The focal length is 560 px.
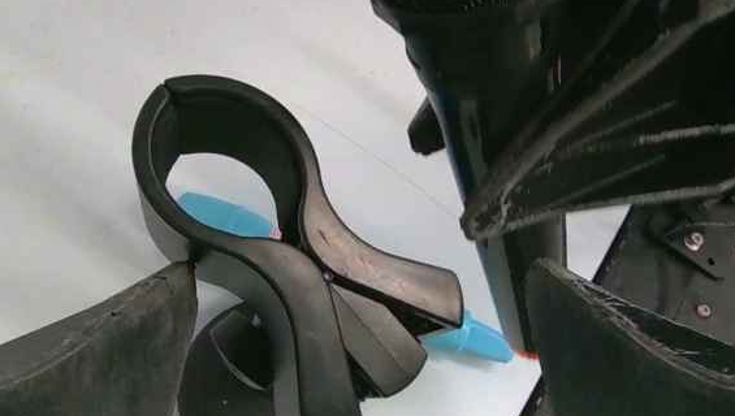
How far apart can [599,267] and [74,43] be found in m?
0.437

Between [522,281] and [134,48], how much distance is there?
1.162ft

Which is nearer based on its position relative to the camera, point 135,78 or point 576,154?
point 576,154

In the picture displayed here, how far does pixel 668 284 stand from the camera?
0.428m

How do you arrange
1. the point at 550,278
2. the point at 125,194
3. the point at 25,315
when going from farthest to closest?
the point at 125,194
the point at 25,315
the point at 550,278

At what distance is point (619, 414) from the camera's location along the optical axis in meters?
0.096

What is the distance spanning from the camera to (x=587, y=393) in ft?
0.360

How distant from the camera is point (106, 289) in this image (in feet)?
1.157

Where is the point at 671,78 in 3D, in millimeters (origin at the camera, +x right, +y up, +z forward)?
(79, 34, 144)

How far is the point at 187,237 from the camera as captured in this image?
0.138 metres

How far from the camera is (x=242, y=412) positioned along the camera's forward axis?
1.073ft

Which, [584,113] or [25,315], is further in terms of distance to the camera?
[25,315]

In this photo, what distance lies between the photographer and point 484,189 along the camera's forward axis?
0.159m

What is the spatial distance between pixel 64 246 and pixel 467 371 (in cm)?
27.6

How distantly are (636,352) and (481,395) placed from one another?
0.299 meters

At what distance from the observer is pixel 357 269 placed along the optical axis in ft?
0.506

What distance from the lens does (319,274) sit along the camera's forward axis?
0.490 ft

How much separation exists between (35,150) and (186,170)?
102 millimetres

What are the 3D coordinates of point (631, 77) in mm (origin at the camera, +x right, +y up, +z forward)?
(64, 32, 135)

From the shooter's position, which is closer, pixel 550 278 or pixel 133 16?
pixel 550 278

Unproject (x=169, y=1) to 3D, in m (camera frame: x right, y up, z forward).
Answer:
(-0.162, 0.169, 0.456)

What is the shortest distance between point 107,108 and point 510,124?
0.344m

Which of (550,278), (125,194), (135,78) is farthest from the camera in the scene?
(135,78)
